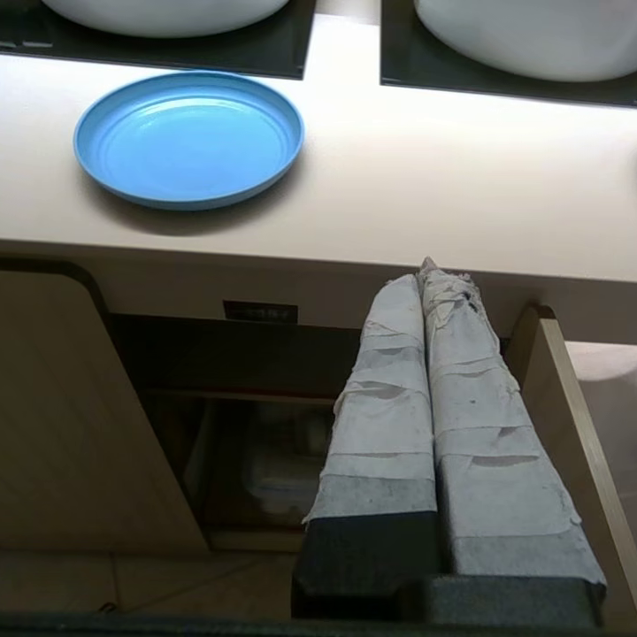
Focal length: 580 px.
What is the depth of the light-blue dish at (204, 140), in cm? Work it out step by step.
Actual span ≈ 19.8 cm
Edges: (74, 140), (303, 140)
Span in the image = 303 - 74 = 229 px
Depth = focal length · actual span / span in the image = 580 · 19.8 / 229 = 50.1 cm
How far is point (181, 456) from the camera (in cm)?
88.6
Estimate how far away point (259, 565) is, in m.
1.199
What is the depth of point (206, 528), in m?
1.096
